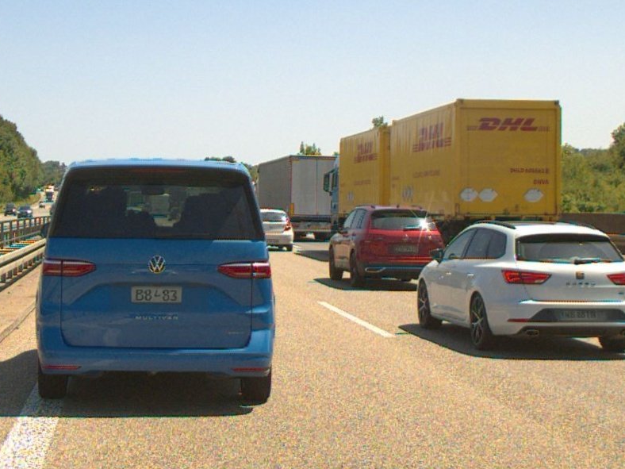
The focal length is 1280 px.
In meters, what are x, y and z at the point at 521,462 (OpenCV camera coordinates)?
(1.27, 1.33, 8.07)

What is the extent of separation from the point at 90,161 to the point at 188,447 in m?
2.51

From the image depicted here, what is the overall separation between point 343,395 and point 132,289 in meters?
2.20

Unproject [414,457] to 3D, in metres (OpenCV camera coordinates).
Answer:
(0.63, 1.33, 8.20)

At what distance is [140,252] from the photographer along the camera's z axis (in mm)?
9471

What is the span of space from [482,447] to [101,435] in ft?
8.28

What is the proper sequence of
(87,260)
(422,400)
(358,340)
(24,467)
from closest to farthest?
(24,467) → (87,260) → (422,400) → (358,340)

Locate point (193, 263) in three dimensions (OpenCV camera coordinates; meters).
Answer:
(-0.89, 0.21, 9.57)

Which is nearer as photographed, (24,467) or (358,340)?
(24,467)

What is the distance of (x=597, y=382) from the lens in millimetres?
12206

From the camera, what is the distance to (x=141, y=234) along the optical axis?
9.51 meters

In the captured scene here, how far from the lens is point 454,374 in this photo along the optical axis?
12.4 metres

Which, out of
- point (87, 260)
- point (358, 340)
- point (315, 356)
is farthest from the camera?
point (358, 340)

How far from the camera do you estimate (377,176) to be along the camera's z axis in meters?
40.1

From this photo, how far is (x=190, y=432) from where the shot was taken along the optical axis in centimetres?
896

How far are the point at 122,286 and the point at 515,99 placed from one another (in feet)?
74.6

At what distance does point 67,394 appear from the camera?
999 centimetres

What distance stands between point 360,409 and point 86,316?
225 cm

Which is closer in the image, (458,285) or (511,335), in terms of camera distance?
(511,335)

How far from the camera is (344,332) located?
16.6 metres

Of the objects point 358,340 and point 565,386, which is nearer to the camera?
point 565,386

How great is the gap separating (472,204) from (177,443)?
76.2 ft

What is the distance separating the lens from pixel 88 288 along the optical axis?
949cm
